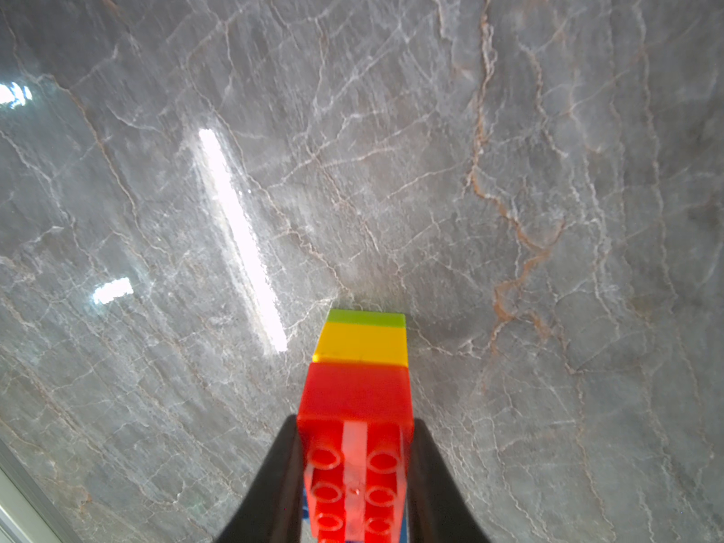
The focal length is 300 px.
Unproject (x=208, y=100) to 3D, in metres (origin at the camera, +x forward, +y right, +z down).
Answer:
(0.097, -0.050, -0.052)

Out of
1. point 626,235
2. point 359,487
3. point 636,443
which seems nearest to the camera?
point 359,487

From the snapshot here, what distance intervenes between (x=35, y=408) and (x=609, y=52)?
11.15 inches

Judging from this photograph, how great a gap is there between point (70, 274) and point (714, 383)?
265 mm

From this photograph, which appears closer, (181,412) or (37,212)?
(37,212)

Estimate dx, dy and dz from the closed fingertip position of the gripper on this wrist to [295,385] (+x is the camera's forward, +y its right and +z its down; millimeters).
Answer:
(43, -28, 0)

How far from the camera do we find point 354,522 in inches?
3.34

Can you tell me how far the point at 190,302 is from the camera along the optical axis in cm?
12.7

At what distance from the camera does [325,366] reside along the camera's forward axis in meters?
0.092

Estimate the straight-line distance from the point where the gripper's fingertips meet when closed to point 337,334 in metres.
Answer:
0.030

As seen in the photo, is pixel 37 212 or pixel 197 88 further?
pixel 37 212

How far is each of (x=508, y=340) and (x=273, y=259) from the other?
0.097 metres

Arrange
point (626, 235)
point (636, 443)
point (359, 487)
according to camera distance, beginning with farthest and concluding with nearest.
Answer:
1. point (636, 443)
2. point (626, 235)
3. point (359, 487)

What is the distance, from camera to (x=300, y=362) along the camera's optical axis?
0.441 feet

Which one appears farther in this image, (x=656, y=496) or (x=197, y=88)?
(x=656, y=496)

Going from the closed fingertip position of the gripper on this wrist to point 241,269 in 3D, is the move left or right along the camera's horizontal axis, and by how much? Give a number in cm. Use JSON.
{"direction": "left", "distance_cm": 4.5}

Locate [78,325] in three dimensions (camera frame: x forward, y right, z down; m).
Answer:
(0.135, -0.129, 0.023)

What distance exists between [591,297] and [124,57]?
177 millimetres

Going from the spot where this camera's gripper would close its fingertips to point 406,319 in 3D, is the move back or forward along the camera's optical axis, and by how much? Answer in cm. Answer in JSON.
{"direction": "forward", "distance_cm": 2.7}

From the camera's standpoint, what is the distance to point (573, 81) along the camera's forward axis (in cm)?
8.9

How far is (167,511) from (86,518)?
0.062 meters

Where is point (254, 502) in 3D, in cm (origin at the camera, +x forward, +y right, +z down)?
(5.4, -1.9, 3.8)

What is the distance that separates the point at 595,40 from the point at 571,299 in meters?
0.077

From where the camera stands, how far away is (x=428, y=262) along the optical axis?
0.113 metres

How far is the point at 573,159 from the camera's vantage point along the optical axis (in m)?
0.097

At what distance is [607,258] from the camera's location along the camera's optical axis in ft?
0.357

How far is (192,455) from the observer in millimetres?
163
